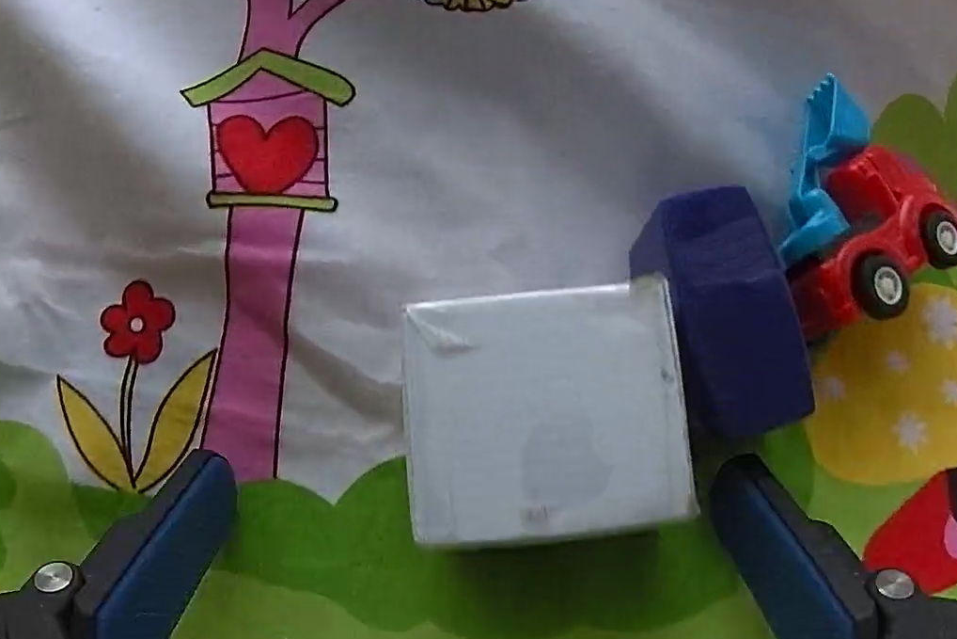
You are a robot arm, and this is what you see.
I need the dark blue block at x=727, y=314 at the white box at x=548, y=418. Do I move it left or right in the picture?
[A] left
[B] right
A
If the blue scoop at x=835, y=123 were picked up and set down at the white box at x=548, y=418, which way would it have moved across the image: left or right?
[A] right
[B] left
B
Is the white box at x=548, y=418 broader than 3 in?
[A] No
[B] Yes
A
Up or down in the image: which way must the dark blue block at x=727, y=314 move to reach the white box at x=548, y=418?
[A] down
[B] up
A
